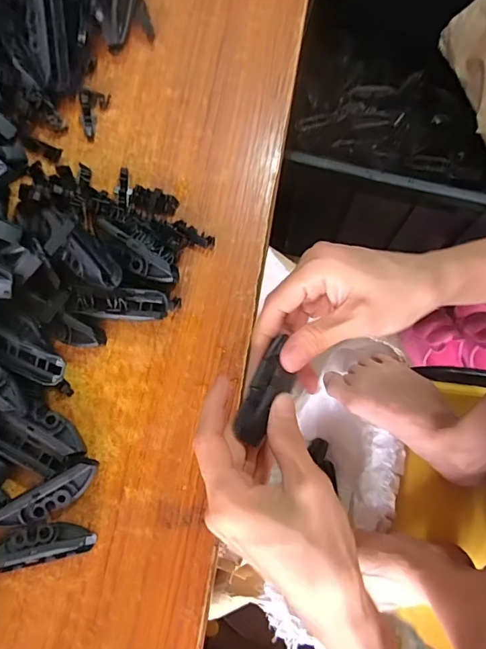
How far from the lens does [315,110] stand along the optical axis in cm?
83.3

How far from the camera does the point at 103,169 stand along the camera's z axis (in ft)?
1.211

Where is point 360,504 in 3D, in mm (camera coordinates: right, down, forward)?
(132, 208, 492)

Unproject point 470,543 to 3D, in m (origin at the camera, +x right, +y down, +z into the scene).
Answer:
(0.247, 0.243, 0.471)

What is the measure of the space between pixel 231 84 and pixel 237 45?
0.038 metres

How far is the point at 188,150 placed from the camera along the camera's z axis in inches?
14.62

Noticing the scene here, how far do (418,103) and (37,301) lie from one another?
2.679 feet

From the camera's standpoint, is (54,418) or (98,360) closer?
(54,418)

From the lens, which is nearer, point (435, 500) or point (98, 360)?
point (98, 360)

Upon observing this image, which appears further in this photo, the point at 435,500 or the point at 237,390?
the point at 435,500

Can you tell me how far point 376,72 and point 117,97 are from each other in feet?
2.266

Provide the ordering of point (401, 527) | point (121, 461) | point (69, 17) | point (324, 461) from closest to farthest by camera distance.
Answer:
point (121, 461) < point (69, 17) < point (401, 527) < point (324, 461)

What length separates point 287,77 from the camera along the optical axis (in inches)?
15.63

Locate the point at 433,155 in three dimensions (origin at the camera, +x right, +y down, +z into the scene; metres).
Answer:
(0.308, -0.265, 0.782)

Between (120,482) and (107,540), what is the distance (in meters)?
0.038

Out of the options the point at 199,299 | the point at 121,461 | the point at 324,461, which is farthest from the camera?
the point at 324,461

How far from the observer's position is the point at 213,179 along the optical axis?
365 mm

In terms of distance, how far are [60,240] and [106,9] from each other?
0.196 meters

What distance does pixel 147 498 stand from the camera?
29.1cm

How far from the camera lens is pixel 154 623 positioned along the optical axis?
10.45 inches

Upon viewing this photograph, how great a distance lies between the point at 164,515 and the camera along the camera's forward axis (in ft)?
0.941

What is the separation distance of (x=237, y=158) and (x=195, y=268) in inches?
3.82

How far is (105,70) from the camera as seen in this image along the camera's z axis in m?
0.396
